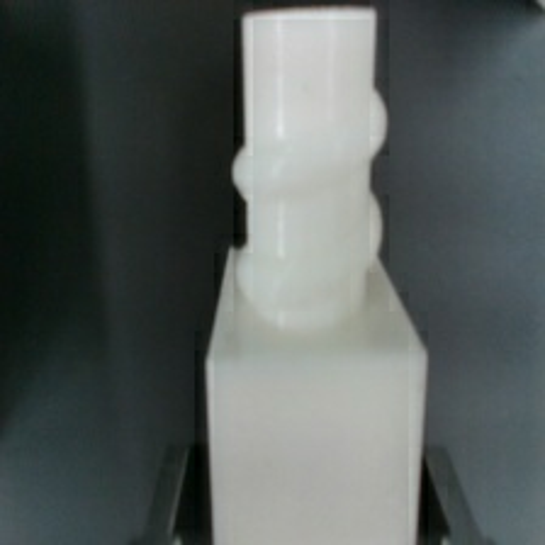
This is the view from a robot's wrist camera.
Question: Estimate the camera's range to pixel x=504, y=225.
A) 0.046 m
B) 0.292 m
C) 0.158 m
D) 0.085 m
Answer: D) 0.085 m

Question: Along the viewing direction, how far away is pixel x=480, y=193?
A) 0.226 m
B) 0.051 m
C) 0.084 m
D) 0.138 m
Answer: C) 0.084 m

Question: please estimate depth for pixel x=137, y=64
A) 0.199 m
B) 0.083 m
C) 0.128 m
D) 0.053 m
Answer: B) 0.083 m

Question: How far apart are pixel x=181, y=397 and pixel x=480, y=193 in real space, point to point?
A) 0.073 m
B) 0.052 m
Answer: A) 0.073 m

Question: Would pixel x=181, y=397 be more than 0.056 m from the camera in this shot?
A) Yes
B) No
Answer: A) Yes

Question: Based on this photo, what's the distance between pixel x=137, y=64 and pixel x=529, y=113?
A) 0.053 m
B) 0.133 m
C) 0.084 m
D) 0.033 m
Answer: C) 0.084 m

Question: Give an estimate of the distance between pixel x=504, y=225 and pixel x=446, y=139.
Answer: 0.017 m

